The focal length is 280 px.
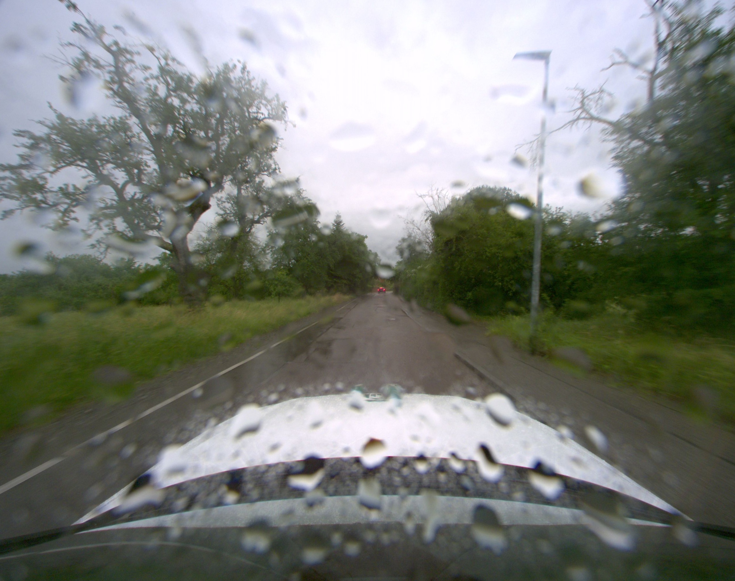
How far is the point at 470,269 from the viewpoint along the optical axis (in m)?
13.1

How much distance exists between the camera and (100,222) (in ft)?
27.8

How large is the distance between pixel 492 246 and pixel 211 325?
36.4 ft

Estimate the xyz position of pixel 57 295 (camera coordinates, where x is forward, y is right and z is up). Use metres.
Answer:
(25.77, -29.55, -0.64)

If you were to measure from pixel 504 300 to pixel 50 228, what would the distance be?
21.7m

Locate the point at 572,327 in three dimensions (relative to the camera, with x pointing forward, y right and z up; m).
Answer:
(7.08, 5.14, -0.97)

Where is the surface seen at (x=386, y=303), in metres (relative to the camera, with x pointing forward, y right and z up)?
(26.49, 1.33, -1.42)

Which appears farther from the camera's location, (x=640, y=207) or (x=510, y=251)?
(x=510, y=251)

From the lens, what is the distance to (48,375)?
4.04m

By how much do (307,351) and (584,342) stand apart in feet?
19.6

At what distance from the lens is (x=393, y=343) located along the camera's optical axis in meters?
7.70

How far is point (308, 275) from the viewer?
100ft

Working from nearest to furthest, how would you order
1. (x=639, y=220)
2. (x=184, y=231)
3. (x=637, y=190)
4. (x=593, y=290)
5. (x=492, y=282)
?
(x=637, y=190) < (x=639, y=220) < (x=593, y=290) < (x=184, y=231) < (x=492, y=282)

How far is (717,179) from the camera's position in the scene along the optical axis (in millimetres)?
5154

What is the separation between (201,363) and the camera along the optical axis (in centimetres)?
612

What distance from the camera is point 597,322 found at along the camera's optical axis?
7.91 m

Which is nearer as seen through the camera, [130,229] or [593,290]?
[593,290]

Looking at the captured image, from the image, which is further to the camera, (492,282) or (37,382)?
(492,282)

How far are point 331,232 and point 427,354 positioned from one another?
24186mm

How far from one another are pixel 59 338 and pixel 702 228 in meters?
11.0

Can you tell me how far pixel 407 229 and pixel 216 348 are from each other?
38.1 ft

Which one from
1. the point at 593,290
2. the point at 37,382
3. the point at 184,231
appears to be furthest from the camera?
the point at 184,231

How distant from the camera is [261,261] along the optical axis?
31.5m
